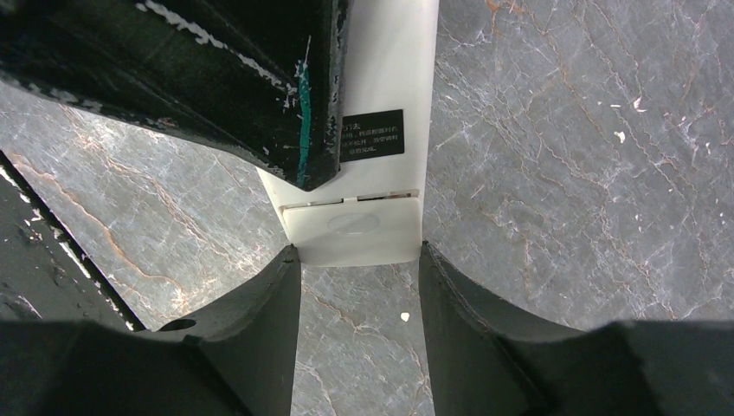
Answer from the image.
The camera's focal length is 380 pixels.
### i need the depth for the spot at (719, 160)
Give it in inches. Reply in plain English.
In camera coordinates, the spot at (719, 160) has a depth of 11.3 inches.

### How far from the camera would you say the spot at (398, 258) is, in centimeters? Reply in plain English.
The spot at (398, 258) appears at a camera distance of 14.8 centimeters.

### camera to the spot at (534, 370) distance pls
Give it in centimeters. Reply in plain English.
The camera sees the spot at (534, 370) at a depth of 5.0 centimeters.

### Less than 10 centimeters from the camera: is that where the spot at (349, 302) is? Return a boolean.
false

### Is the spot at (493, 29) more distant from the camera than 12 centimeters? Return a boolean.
true

